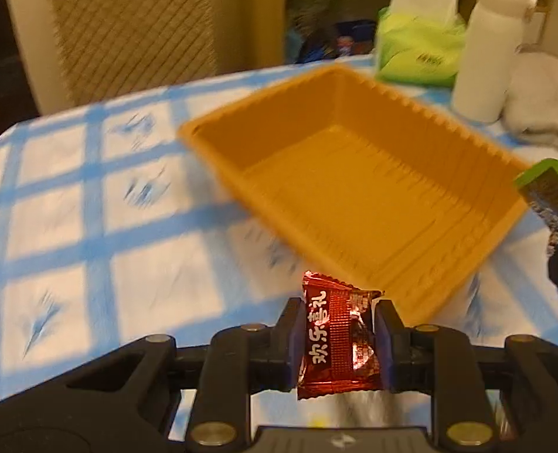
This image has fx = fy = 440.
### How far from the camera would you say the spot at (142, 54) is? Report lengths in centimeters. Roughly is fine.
109 cm

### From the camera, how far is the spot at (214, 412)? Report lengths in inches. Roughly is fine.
3 in

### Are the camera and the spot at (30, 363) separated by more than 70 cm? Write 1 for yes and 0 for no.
0

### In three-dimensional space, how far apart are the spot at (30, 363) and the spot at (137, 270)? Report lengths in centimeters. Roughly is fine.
13 cm

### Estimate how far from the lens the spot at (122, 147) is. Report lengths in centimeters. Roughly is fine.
49 cm

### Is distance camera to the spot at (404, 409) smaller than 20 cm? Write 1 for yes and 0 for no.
0

